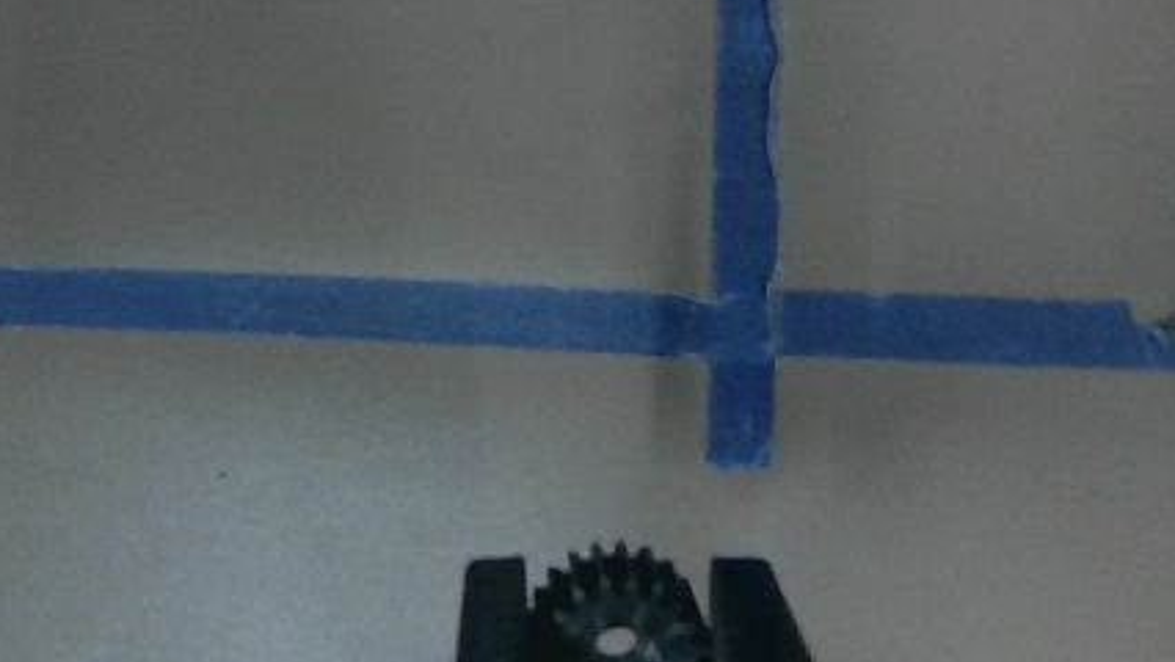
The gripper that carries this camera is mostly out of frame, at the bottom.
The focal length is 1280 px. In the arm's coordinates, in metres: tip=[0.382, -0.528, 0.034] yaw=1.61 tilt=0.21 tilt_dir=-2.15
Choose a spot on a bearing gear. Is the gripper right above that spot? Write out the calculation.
Bearing gear: at (608, 633)
Where the gripper would land: (618, 638)
Error right in the image ~ -0.001 m
Error up in the image ~ 0.002 m
Image right, in the arm's axes = (cos(yaw), sin(yaw)) = (cos(1.61), sin(1.61)) = (-0.039, 0.999)
Image up, in the arm's axes = (-sin(yaw), cos(yaw)) = (-0.999, -0.039)
Move = error right * image right + error up * image up = -0.001 * (-0.039, 0.999) + 0.002 * (-0.999, -0.039) = (-0.002, -0.001) m
Target = tip + move = (0.382, -0.528) + (-0.002, -0.001) = (0.380, -0.529) m
Length of the move = sqrt((-0.002)**2 + (-0.001)**2) = 0.002 m
Lined up (within 0.02 m)? 0.002 < 0.02, so yes
